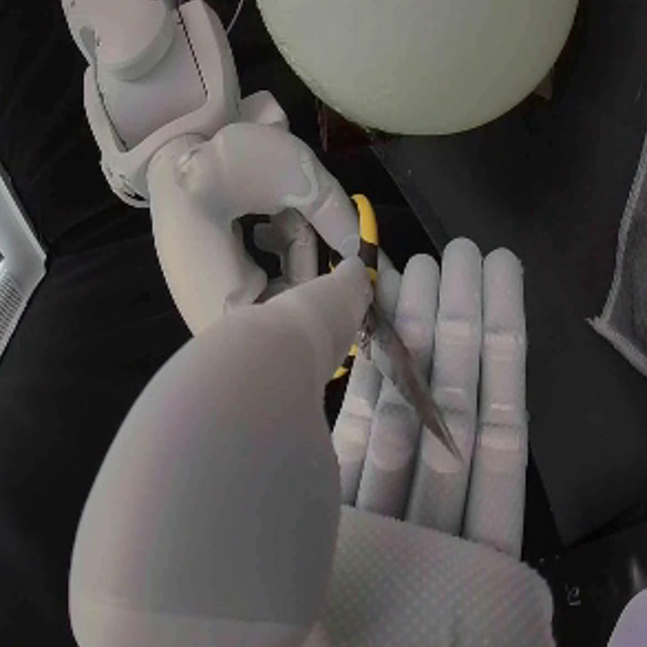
Of the spot at pixel (140, 283) and the spot at pixel (526, 175), the one sitting further away is the spot at pixel (140, 283).
The distance between the camera and the spot at pixel (67, 321) comes out to 77.7 cm.
Relative to the camera, the spot at pixel (151, 367) sits at a depth of 64.4 cm.
The distance separating the spot at pixel (480, 157) and the spot at pixel (151, 367) is roughly 71.5 cm.
The spot at pixel (51, 597) and the spot at pixel (58, 449) are 29.2 cm apart.
